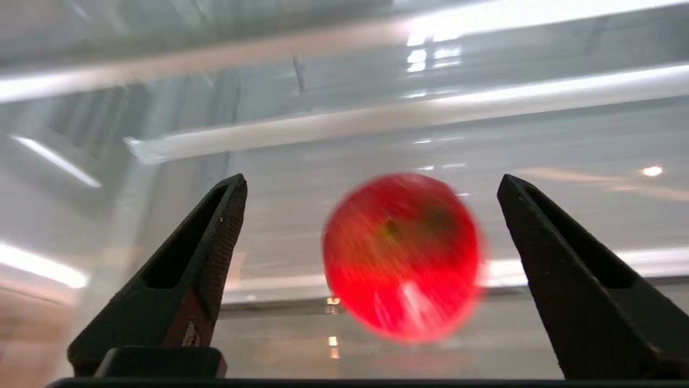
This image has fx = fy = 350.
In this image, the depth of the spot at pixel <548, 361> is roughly 9 inches.
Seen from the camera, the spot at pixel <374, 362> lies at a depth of 10 inches.
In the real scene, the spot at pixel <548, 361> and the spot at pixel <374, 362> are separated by 5 inches, point to point.
